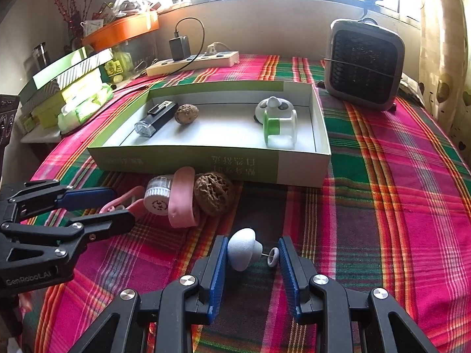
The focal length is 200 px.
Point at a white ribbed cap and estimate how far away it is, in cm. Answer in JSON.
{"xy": [158, 197], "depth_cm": 13.3}
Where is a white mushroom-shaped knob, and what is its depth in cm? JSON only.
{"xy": [241, 253], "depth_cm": 10.5}
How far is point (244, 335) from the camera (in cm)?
9.4
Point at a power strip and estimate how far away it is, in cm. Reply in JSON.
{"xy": [194, 63], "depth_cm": 40.8}
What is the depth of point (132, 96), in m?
0.34
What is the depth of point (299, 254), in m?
0.13
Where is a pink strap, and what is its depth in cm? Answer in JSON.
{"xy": [182, 197], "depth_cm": 13.2}
